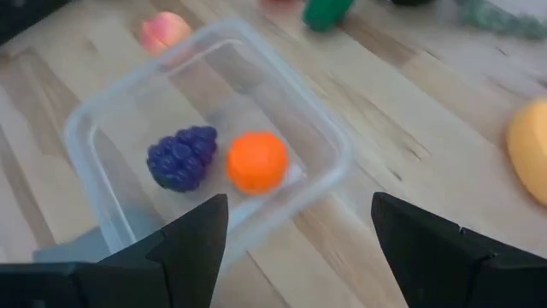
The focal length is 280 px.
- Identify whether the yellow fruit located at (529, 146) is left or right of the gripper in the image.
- Right
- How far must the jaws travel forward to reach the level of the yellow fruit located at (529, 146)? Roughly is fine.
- 4 inches
